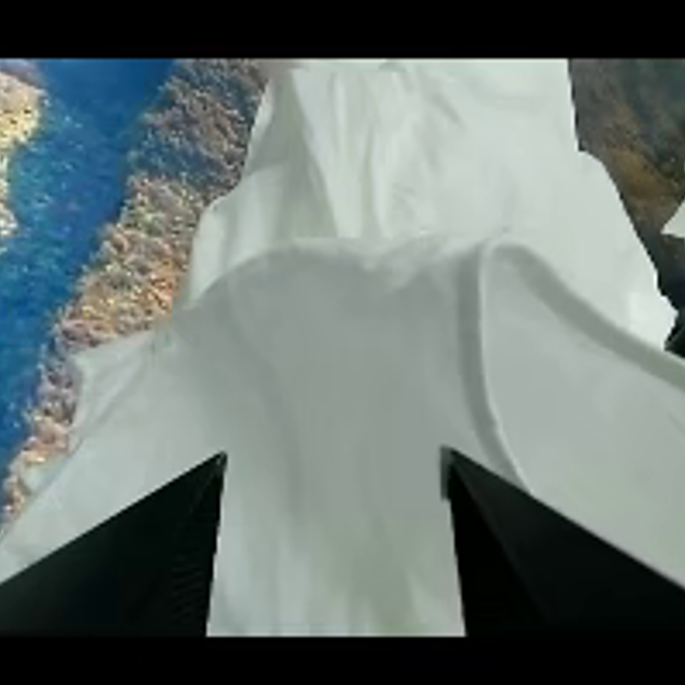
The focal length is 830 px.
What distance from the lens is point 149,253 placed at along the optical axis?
39.2 centimetres

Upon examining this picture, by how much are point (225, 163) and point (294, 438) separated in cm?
17.9

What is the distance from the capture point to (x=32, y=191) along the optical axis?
1.192 ft

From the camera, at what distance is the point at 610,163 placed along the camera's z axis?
0.615 m

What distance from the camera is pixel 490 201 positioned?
15.68 inches

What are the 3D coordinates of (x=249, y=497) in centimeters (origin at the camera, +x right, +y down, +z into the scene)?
(-3.4, 5.6, 29.7)

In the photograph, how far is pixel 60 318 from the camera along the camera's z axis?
0.363 m

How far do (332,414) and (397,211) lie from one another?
4.34 inches

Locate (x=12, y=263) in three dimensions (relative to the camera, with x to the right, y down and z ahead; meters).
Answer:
(-0.143, -0.034, 0.354)

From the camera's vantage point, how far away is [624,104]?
0.634 metres

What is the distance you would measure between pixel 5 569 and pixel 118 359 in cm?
11.4

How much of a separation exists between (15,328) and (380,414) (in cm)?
16.5

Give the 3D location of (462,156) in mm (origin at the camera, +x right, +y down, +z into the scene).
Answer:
(57, -88, 397)

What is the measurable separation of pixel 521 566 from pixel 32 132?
0.343 metres

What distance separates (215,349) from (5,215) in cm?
11.8

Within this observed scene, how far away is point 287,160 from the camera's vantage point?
38.4 cm

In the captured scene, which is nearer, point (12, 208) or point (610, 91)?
point (12, 208)

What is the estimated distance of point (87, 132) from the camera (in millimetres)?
382

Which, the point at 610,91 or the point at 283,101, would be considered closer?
the point at 283,101

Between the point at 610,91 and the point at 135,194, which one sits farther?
the point at 610,91

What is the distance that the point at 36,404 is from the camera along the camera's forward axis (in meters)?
0.351
